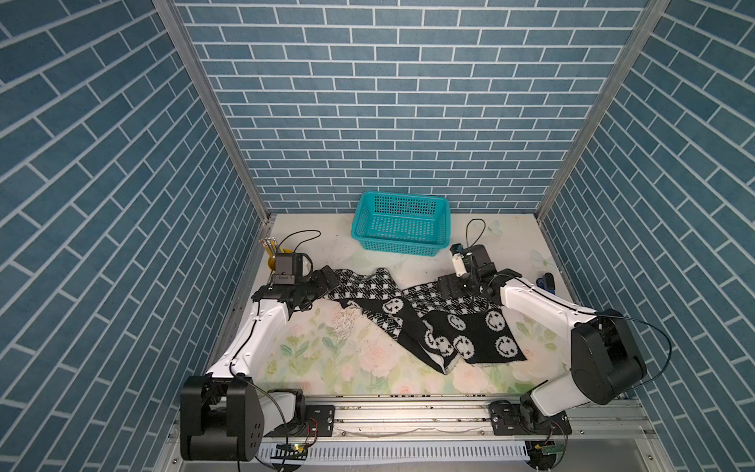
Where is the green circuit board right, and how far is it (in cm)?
(560, 448), 70.6 cm
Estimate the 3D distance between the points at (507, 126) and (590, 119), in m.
0.25
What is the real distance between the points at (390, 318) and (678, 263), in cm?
73.5
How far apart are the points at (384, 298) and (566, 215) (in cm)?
76.4
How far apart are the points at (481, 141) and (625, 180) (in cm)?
43.4
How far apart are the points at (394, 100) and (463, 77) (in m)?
0.21
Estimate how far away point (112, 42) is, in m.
0.57
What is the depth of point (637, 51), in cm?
77.6
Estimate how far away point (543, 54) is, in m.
0.81
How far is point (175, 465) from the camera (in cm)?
69.6
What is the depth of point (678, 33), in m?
0.68
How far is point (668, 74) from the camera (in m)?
0.70
